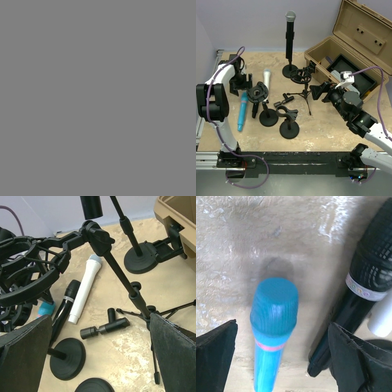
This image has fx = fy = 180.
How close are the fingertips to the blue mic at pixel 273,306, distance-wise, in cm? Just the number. 1.9
